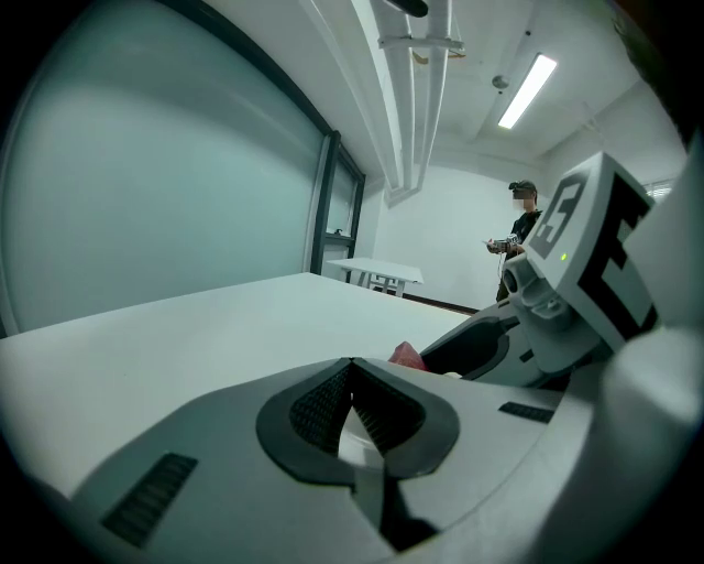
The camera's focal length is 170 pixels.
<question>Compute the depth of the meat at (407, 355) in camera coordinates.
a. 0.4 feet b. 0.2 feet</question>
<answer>a.</answer>
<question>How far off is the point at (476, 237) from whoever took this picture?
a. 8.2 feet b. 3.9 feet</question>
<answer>a.</answer>
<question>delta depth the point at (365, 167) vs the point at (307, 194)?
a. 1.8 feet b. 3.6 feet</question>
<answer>a.</answer>
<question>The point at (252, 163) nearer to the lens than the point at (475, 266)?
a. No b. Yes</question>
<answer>b.</answer>
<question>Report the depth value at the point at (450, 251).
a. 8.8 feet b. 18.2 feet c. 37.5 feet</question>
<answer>a.</answer>
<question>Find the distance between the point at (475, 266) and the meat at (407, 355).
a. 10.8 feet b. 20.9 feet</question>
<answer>a.</answer>
